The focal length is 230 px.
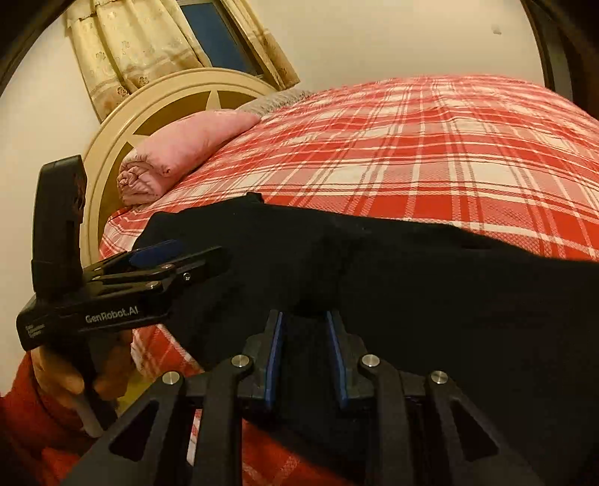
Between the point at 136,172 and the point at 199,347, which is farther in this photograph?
the point at 136,172

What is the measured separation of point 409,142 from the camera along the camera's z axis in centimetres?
25.4

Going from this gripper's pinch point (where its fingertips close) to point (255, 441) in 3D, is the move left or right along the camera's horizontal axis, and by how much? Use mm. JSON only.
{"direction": "left", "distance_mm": 26}

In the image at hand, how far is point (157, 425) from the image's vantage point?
0.137 ft

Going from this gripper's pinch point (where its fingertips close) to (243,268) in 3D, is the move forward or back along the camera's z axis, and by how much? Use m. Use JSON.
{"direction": "forward", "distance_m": 0.041}

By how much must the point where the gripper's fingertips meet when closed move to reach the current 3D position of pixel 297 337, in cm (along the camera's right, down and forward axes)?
(-0.3, 0.8, -0.8)

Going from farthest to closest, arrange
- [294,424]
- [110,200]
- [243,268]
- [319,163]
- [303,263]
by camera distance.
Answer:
1. [110,200]
2. [319,163]
3. [243,268]
4. [303,263]
5. [294,424]

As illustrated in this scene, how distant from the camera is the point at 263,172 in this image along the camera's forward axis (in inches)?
13.51

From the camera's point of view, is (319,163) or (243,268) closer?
(243,268)

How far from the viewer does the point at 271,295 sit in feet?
0.476

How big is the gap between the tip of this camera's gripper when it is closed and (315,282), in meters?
0.023

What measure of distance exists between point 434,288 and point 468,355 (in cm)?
3.9

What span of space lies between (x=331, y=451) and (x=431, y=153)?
0.926 feet

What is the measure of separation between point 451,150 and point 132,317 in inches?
12.43

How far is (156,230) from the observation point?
0.309 metres

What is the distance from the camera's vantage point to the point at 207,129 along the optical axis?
0.672 m

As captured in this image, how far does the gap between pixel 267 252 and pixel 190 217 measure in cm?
17.8

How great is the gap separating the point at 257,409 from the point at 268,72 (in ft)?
6.392

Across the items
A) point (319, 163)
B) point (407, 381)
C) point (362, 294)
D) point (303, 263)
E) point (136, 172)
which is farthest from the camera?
point (136, 172)

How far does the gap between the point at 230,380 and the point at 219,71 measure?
165.3 centimetres

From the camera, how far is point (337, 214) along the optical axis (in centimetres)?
18.5

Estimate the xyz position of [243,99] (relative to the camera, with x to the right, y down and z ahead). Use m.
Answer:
(-0.387, -1.070, 1.252)

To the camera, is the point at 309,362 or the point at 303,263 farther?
the point at 303,263

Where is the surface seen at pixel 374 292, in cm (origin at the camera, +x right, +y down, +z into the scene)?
(3.8, 1.8, 11.5)

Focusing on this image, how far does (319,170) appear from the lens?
279 millimetres

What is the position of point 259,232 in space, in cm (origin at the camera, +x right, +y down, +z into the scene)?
(-3.4, -2.0, 18.6)

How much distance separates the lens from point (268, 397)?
6.2 centimetres
